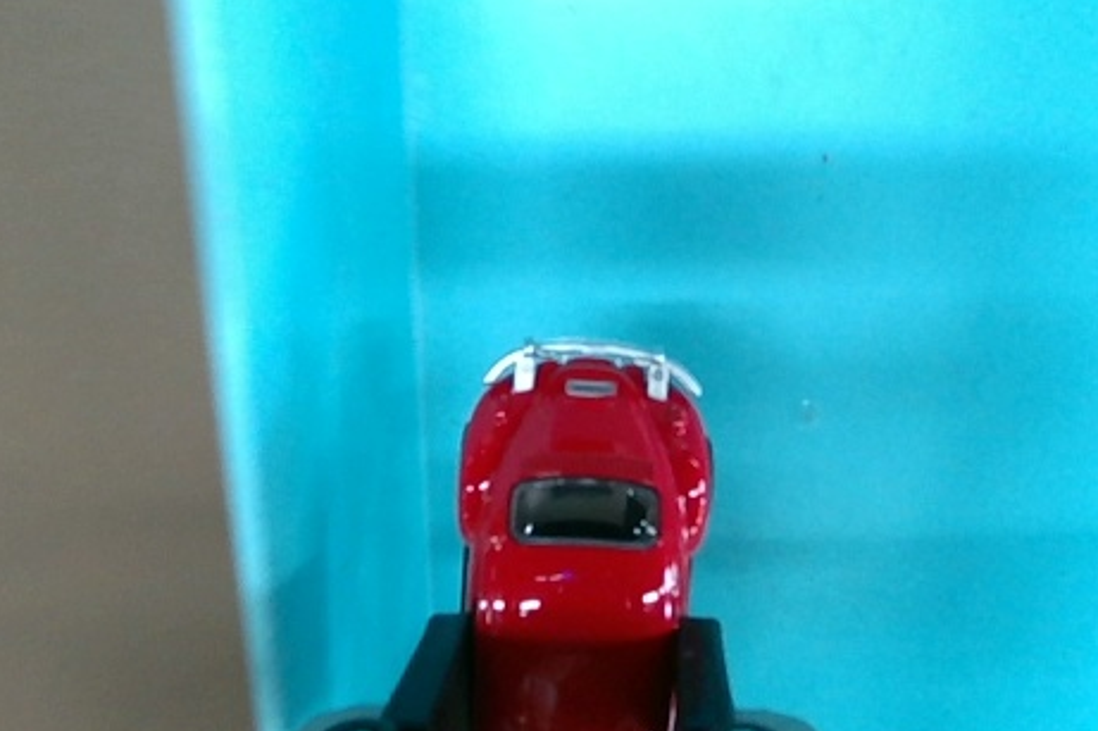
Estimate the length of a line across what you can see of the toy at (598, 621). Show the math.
Actual size ≈ 3.3 cm
Endpoints: (472, 617), (676, 625)
Size in pixels = √((676 - 472)² + (625 - 617)²) = 204 px
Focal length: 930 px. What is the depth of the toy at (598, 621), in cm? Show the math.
Depth = focal length × actual size / size in pixels = 930 × 3.3 / 204 = 15.0 cm
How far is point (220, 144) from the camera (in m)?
0.145
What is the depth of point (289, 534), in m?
0.175
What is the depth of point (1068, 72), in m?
0.235
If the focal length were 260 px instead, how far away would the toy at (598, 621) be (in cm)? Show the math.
Depth = focal length × actual size / size in pixels = 260 × 3.3 / 204 = 4.2 cm
